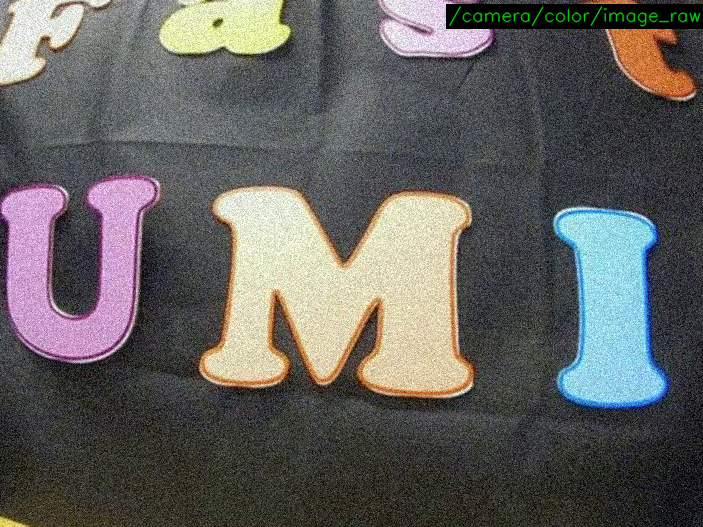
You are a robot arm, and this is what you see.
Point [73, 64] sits ninety-six centimetres from the camera.
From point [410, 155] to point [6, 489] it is ninety centimetres.
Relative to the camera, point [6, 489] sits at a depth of sixty-seven centimetres.
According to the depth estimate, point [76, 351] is seventy-one centimetres from the camera.
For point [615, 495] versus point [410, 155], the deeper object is point [410, 155].
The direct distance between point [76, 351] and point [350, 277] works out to forty-two centimetres.
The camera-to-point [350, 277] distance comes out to seventy-three centimetres.
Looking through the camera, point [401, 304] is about seventy-one centimetres away.
